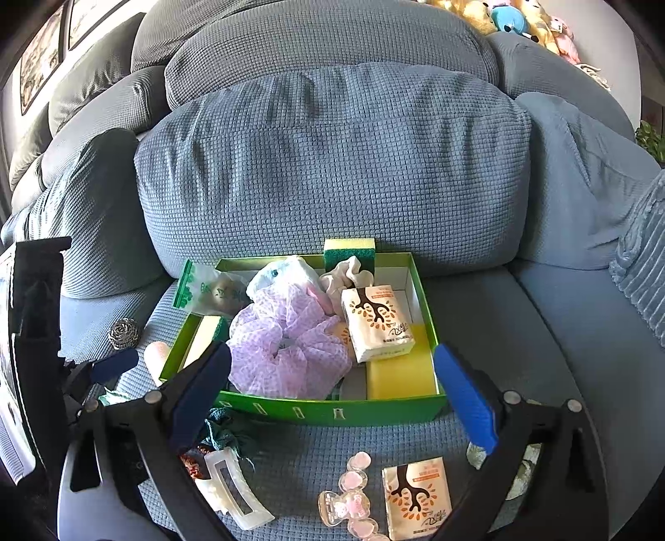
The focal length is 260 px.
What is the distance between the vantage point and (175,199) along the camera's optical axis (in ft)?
0.997

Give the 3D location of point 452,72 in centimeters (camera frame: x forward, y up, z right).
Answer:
(26.9, 30.5, 17.9)

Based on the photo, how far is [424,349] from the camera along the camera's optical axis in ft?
0.773

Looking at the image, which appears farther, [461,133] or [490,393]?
[461,133]

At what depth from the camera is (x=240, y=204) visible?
305mm

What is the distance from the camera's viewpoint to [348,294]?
25.1cm

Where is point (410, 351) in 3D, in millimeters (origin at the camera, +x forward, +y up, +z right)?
(235, -76, 74)

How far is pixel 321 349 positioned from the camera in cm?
21.6

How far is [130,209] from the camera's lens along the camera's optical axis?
0.348 m

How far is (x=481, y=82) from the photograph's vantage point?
271mm

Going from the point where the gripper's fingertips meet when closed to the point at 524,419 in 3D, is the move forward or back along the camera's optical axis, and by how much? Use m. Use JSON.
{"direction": "back", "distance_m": 0.075}

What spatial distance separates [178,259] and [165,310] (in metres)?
0.094

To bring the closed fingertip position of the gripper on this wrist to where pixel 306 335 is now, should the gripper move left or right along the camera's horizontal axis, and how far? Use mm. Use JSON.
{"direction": "left", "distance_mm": 26}

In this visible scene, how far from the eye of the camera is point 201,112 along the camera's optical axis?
289 mm

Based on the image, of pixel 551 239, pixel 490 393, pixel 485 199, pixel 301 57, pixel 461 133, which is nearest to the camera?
pixel 490 393

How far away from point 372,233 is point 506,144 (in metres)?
0.240

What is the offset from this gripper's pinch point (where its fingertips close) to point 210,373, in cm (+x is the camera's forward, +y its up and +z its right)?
(-4.3, -0.3, -5.0)

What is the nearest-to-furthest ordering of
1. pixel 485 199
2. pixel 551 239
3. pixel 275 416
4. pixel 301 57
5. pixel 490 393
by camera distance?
1. pixel 490 393
2. pixel 275 416
3. pixel 485 199
4. pixel 301 57
5. pixel 551 239

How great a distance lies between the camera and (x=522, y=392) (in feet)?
0.720

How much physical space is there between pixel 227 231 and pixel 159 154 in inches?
7.03

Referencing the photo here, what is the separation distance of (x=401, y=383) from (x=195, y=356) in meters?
0.202

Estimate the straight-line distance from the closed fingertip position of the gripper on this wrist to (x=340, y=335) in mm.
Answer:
108

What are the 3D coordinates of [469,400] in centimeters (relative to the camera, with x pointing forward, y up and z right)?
(7.6, -4.6, 4.9)

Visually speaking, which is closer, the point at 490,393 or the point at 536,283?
the point at 490,393

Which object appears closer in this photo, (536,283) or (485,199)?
(485,199)

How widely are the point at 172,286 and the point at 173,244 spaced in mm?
131

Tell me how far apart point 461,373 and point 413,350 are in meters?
0.157
